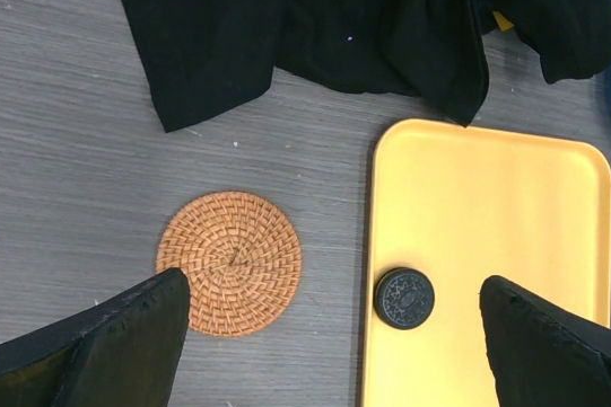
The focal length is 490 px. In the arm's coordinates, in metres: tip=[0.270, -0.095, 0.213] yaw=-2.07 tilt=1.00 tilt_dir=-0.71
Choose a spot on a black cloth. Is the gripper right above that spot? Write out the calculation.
Black cloth: pixel (368, 20)
Where the gripper would land: (246, 277)
Error right in the picture ≈ 0.077 m
Error up in the picture ≈ 0.181 m
Picture right, in the arm's axes = (cos(yaw), sin(yaw)) = (cos(-2.07), sin(-2.07)) = (-0.479, -0.878)
Picture up, in the arm's axes = (-sin(yaw), cos(yaw)) = (0.878, -0.479)
Move = error right × picture right + error up × picture up = 0.077 × (-0.479, -0.878) + 0.181 × (0.878, -0.479) = (0.122, -0.154) m
Goal = tip + move = (0.270, -0.095) + (0.122, -0.154) = (0.392, -0.249) m
Distance to move = √(0.122² + (-0.154)²) = 0.196 m
Lined up (within 0.02 m)? 0.196 ≥ 0.02, so no
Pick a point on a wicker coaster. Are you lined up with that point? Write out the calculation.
Wicker coaster: pixel (232, 242)
Where the gripper would land: (246, 277)
Error right in the picture ≈ -0.011 m
Error up in the picture ≈ 0.024 m
Picture right, in the arm's axes = (cos(yaw), sin(yaw)) = (cos(-2.07), sin(-2.07)) = (-0.479, -0.878)
Picture up, in the arm's axes = (-sin(yaw), cos(yaw)) = (0.878, -0.479)
Move = error right × picture right + error up × picture up = -0.011 × (-0.479, -0.878) + 0.024 × (0.878, -0.479) = (0.026, -0.002) m
Goal = tip + move = (0.270, -0.095) + (0.026, -0.002) = (0.296, -0.097) m
Distance to move = √(0.026² + (-0.002)²) = 0.026 m
Lined up (within 0.02 m)? 0.026 ≥ 0.02, so no
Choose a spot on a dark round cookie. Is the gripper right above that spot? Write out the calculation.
Dark round cookie: pixel (404, 297)
Where the gripper would land: (246, 277)
Error right in the picture ≈ 0.113 m
Error up in the picture ≈ -0.013 m
Picture right, in the arm's axes = (cos(yaw), sin(yaw)) = (cos(-2.07), sin(-2.07)) = (-0.479, -0.878)
Picture up, in the arm's axes = (-sin(yaw), cos(yaw)) = (0.878, -0.479)
Move = error right × picture right + error up × picture up = 0.113 × (-0.479, -0.878) + (-0.013) × (0.878, -0.479) = (-0.066, -0.093) m
Goal = tip + move = (0.270, -0.095) + (-0.066, -0.093) = (0.204, -0.188) m
Distance to move = √((-0.066)² + (-0.093)²) = 0.114 m
Lined up (within 0.02 m)? 0.114 ≥ 0.02, so no
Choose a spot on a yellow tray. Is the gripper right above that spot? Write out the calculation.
Yellow tray: pixel (490, 205)
Where the gripper would land: (246, 277)
Error right in the picture ≈ 0.192 m
Error up in the picture ≈ 0.057 m
Picture right, in the arm's axes = (cos(yaw), sin(yaw)) = (cos(-2.07), sin(-2.07)) = (-0.479, -0.878)
Picture up, in the arm's axes = (-sin(yaw), cos(yaw)) = (0.878, -0.479)
Move = error right × picture right + error up × picture up = 0.192 × (-0.479, -0.878) + 0.057 × (0.878, -0.479) = (-0.042, -0.196) m
Goal = tip + move = (0.270, -0.095) + (-0.042, -0.196) = (0.228, -0.291) m
Distance to move = √((-0.042)² + (-0.196)²) = 0.200 m
Lined up (within 0.02 m)? 0.200 ≥ 0.02, so no
